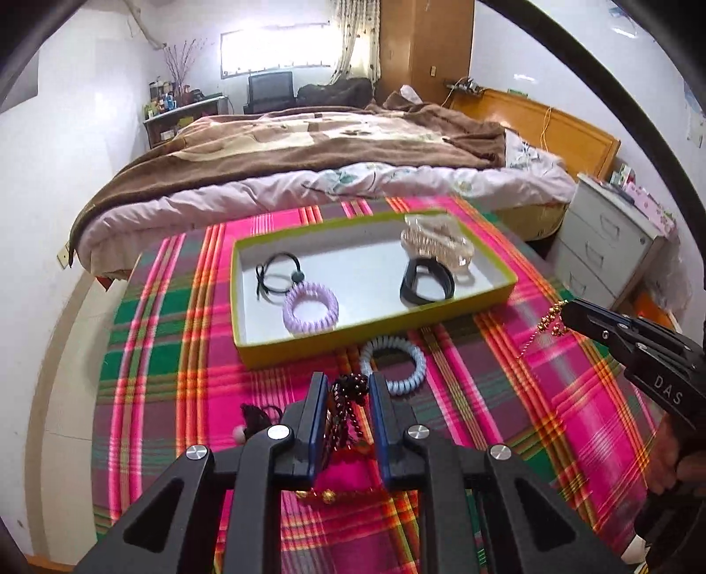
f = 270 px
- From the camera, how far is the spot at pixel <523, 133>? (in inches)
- 45.2 inches.
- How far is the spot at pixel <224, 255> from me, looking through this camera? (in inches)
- Around 12.2 inches.
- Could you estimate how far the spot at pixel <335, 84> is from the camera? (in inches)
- Close to 74.0 inches.
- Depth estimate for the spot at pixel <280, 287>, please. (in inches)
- 10.7 inches, roughly.
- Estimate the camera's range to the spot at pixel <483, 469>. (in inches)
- Looks like 2.4 inches.
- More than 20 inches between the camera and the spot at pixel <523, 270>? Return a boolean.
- False
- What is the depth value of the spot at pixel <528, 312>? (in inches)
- About 10.3 inches.
